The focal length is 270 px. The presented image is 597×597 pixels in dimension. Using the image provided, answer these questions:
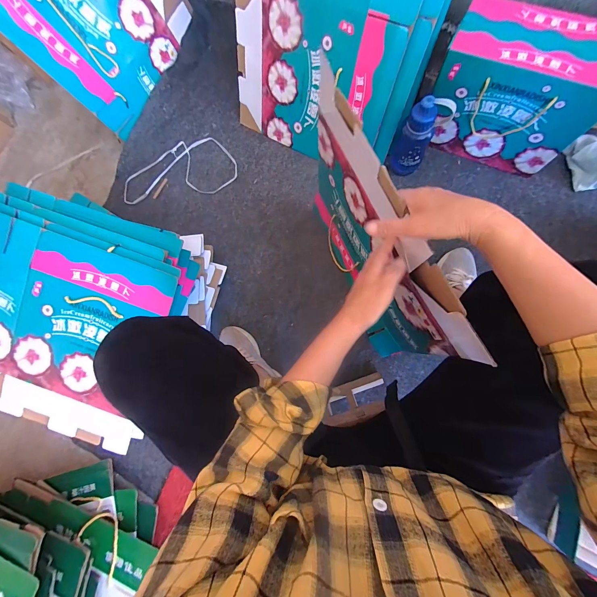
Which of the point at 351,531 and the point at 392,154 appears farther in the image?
the point at 392,154

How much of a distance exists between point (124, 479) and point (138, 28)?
130.8 cm

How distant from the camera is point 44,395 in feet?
2.097

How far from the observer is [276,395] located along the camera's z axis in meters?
0.304

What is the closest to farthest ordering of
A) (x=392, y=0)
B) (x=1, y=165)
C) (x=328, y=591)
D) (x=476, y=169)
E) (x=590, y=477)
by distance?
(x=328, y=591) → (x=590, y=477) → (x=392, y=0) → (x=476, y=169) → (x=1, y=165)

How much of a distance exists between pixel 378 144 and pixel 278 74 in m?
0.331

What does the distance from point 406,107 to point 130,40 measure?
0.830 m

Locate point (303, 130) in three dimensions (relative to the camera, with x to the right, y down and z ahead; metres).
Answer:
(0.014, -0.499, 0.798)

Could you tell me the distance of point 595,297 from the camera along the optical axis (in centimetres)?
22.3

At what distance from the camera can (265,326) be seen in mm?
790

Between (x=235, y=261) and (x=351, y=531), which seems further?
(x=235, y=261)

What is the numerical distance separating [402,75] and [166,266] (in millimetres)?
686

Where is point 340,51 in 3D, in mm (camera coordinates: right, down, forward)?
(95, -563, 615)

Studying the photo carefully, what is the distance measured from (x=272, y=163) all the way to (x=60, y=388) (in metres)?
0.833

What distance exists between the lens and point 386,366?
0.724m

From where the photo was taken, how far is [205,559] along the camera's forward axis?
7.73 inches

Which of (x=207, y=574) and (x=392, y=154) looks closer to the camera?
(x=207, y=574)

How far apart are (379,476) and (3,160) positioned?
1.617 meters

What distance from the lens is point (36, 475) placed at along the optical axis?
82.1 centimetres

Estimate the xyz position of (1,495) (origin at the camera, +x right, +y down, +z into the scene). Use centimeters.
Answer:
(-84.2, 55.8, 76.3)

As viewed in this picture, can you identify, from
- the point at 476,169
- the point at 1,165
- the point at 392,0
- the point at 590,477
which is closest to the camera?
the point at 590,477

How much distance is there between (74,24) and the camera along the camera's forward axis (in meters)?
0.701

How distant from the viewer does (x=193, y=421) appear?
375mm
